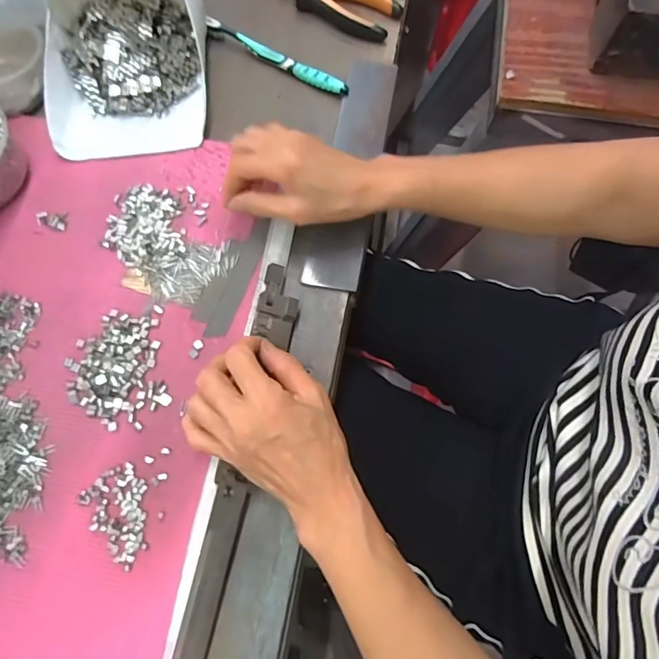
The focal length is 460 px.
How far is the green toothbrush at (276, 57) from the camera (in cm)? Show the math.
Edges: (206, 25), (347, 93)
Actual size across the line of sight ≈ 16.5 cm
Size in pixels = √((347 - 206)² + (93 - 25)²) = 157 px
Distance = focal length × actual size / size in pixels = 460 × 16.5 / 157 = 48.3 cm
